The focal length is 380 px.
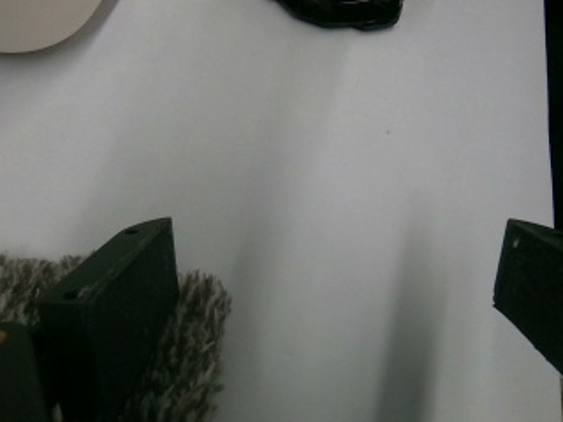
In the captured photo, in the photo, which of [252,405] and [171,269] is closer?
[171,269]

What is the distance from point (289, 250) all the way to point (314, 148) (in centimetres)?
4.1

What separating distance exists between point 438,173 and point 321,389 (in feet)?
0.293

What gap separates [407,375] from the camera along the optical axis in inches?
4.77

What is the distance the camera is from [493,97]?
15.7 cm

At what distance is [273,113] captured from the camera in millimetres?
149

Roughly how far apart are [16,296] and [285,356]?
7.8 cm

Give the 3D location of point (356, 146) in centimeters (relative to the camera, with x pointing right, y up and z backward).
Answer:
(2.9, 2.5, -14.6)

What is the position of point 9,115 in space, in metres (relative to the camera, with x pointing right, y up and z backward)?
(-0.099, 0.035, -0.144)

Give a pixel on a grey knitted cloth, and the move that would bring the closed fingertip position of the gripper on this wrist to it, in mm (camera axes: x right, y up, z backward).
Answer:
(183, 350), offset (-43, -32, 4)

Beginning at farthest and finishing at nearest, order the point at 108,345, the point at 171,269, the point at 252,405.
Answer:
the point at 252,405 > the point at 171,269 > the point at 108,345

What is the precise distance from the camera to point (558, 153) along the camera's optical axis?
0.775 feet

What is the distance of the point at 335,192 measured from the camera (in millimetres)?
140

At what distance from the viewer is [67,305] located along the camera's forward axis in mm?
60

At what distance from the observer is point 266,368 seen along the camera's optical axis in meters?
0.120

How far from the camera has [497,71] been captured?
161 mm

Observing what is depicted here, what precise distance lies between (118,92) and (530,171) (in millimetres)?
164

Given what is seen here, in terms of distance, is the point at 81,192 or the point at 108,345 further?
the point at 81,192
